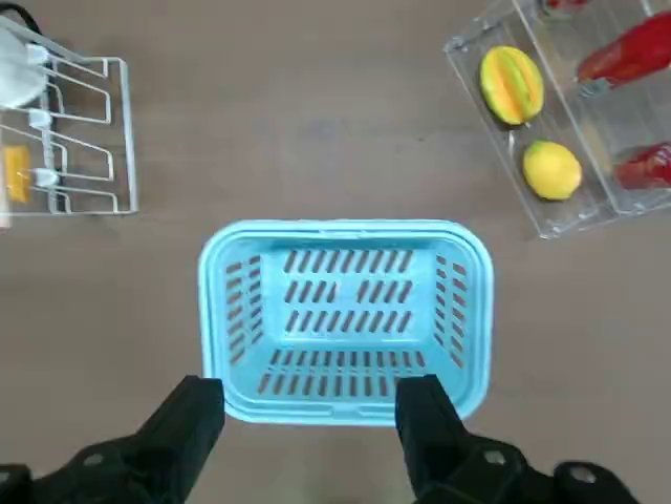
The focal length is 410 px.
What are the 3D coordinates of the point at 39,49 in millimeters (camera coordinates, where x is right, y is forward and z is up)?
(-367, 493, 253)

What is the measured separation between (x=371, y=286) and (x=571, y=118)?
376 mm

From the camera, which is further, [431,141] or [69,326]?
[69,326]

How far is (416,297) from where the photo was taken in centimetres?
62.1

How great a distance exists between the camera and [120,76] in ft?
1.972

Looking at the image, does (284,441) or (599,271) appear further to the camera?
(284,441)

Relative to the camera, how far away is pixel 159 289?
2.107 ft

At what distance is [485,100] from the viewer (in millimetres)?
580

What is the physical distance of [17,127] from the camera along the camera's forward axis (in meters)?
0.614

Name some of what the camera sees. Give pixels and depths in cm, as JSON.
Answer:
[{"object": "small yellow fruit", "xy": [550, 170], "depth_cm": 53.4}, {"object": "blue basket", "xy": [225, 314], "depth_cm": 48.2}]

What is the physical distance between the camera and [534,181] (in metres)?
0.549

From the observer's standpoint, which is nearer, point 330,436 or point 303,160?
point 303,160

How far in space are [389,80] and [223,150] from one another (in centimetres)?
26.5

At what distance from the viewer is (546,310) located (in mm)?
615

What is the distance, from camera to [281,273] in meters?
0.627

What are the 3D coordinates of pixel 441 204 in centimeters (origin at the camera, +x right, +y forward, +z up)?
(15.3, 60.3, 7.7)

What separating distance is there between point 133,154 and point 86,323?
0.285m

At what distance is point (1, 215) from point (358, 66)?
512mm
